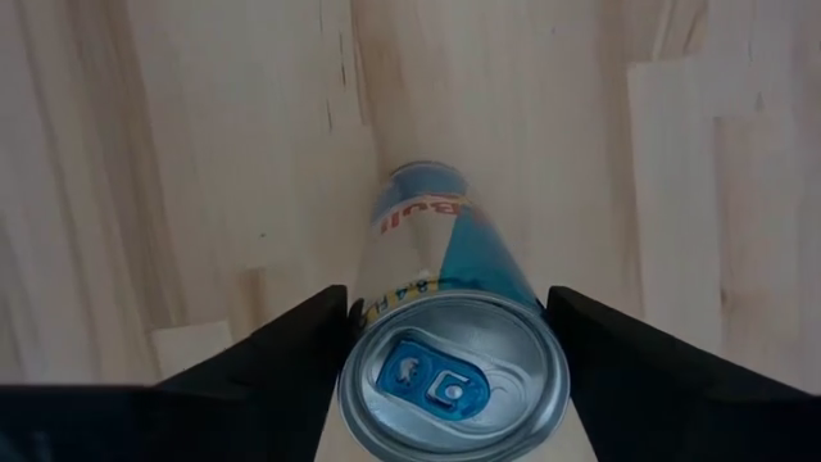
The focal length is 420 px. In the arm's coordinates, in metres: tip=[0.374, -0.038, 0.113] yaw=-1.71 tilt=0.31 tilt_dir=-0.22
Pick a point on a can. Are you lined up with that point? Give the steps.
Can: at (454, 379)
Where the gripper would land: (451, 307)
Gap right in the picture ≈ -0.002 m
Gap up in the picture ≈ -0.012 m
Picture right, in the arm's axes = (cos(yaw), sin(yaw)) = (cos(-1.71), sin(-1.71)) = (-0.139, -0.990)
Picture up, in the arm's axes = (-sin(yaw), cos(yaw)) = (0.990, -0.139)
Move = gap right × picture right + gap up × picture up = -0.002 × (-0.139, -0.990) + (-0.012) × (0.990, -0.139) = (-0.012, 0.004) m
Goal = tip + move = (0.374, -0.038) + (-0.012, 0.004) = (0.362, -0.034) m
Distance to move = √((-0.012)² + 0.004²) = 0.013 m
Lined up (within 0.02 m)? 0.013 < 0.02, so yes
